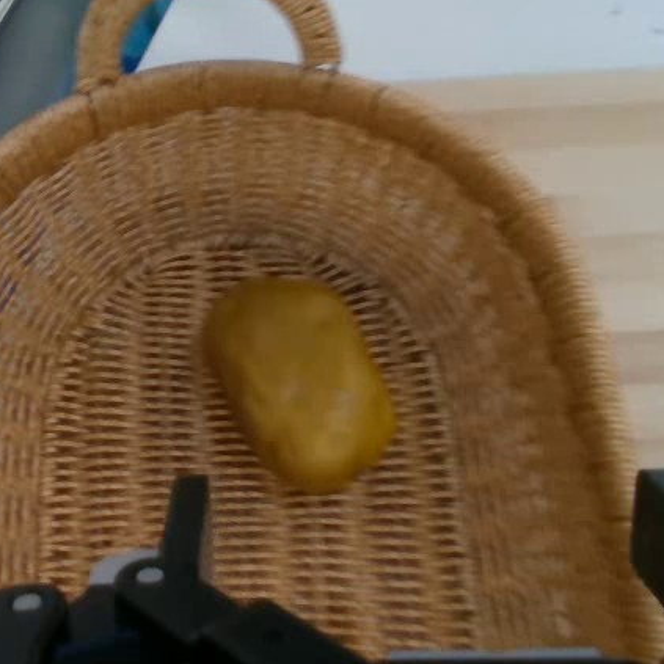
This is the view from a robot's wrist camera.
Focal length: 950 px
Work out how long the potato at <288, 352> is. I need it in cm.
8.8 centimetres
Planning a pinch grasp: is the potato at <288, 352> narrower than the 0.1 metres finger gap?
Yes
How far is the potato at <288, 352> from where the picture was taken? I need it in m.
0.357 metres
